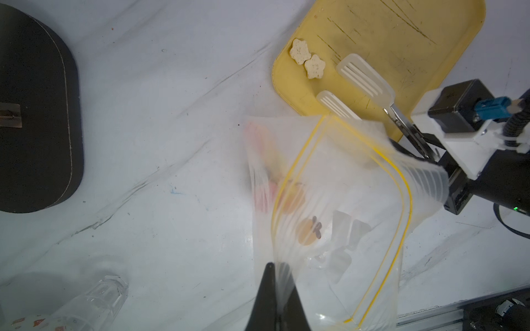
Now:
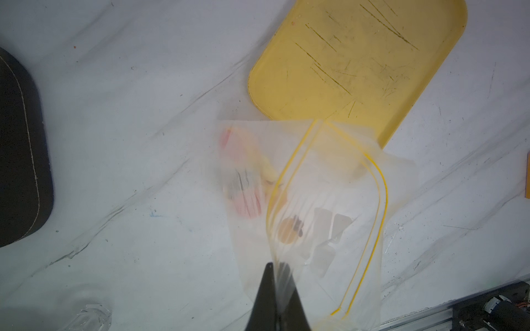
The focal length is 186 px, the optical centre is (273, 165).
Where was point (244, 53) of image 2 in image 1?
[267, 40]
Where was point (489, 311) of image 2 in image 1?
[502, 314]
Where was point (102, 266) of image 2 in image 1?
[123, 239]
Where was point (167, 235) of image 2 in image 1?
[185, 213]
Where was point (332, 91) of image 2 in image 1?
[350, 81]
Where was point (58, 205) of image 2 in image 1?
[86, 176]
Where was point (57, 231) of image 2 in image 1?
[84, 201]
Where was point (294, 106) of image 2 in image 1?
[313, 93]
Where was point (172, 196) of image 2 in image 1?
[192, 175]
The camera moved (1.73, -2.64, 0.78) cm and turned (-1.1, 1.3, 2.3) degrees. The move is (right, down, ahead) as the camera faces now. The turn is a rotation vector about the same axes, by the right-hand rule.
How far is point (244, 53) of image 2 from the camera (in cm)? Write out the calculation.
Same point in image 1: (267, 40)
Lens distortion: small, but non-square pixels can throw off triangulation
Depth by eye ≈ 23.9 cm
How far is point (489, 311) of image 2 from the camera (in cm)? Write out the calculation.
Same point in image 1: (502, 314)
Lens distortion: small, but non-square pixels can throw off triangulation
Depth by eye ≈ 39.0 cm
